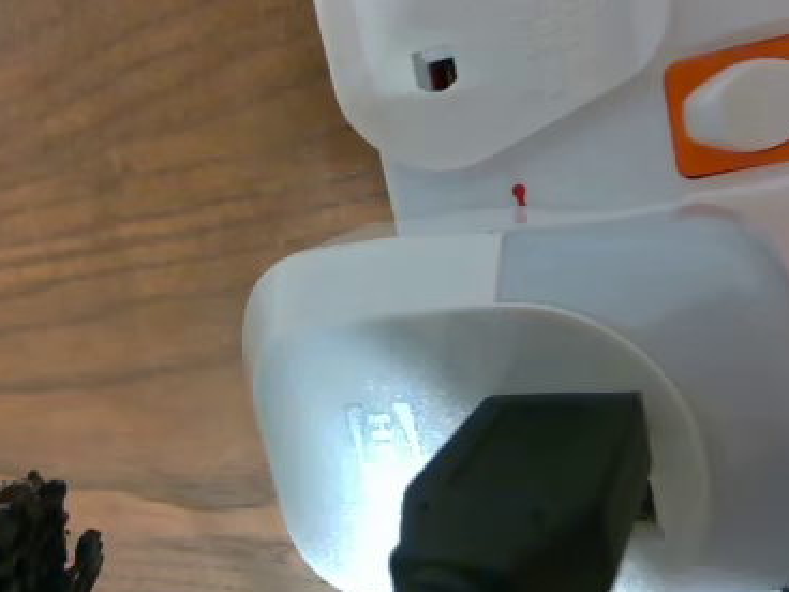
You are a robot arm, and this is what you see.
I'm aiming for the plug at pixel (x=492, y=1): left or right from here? Right.
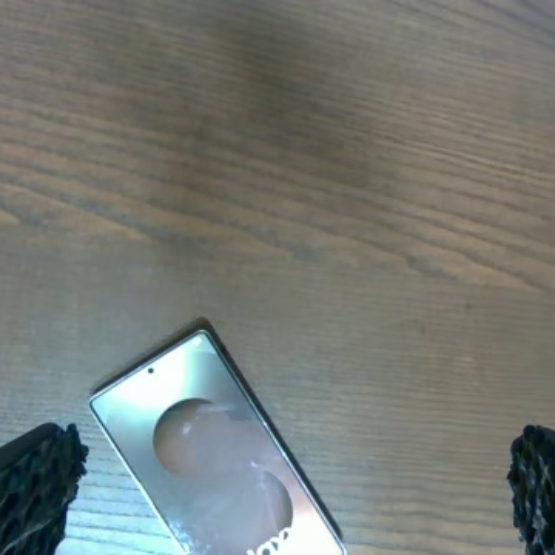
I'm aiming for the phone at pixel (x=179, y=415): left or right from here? Left.
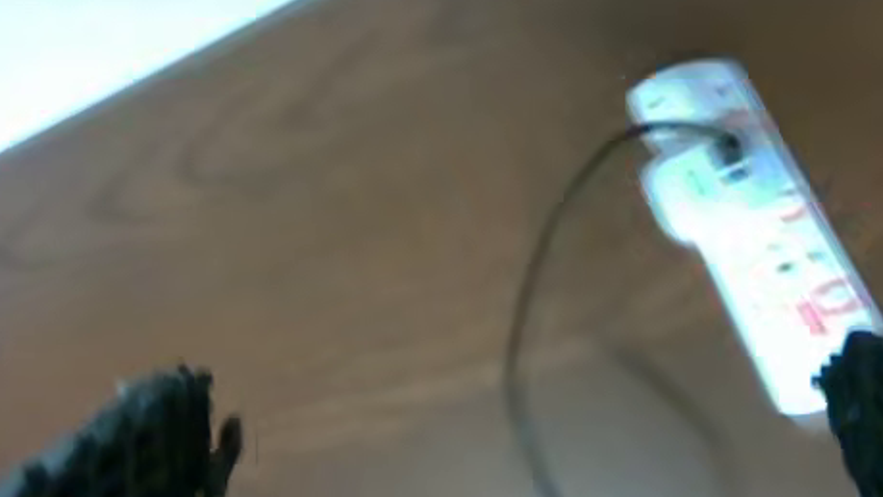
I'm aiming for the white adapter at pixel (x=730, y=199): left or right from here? Right.
